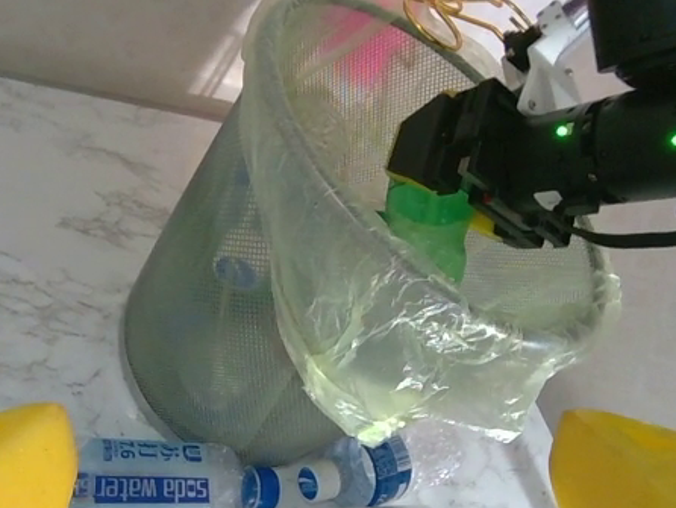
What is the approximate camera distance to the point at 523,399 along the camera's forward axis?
0.943 feet

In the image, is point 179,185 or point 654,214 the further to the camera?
point 654,214

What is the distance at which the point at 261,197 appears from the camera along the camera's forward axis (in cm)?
28.8

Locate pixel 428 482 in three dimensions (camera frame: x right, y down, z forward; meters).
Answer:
(0.085, 0.218, 0.568)

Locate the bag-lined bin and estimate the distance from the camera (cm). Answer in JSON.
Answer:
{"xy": [203, 301], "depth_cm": 35.6}

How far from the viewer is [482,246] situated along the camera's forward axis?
457mm

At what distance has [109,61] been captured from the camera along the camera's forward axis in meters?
0.608

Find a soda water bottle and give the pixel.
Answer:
[143,487]

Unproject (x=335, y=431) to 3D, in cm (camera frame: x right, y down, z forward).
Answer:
(-0.2, 12.4, 41.6)

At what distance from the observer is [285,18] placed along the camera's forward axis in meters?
0.326

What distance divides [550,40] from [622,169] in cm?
10.9

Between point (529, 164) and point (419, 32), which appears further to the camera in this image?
point (419, 32)

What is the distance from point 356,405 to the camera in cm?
31.5

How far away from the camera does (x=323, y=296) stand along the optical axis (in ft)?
0.907

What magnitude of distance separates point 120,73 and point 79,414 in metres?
0.375

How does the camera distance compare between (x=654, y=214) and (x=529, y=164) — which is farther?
(x=654, y=214)

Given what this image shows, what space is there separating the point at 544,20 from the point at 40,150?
43.2cm

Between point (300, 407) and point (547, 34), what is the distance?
0.272 meters

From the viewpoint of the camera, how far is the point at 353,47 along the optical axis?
0.425 m
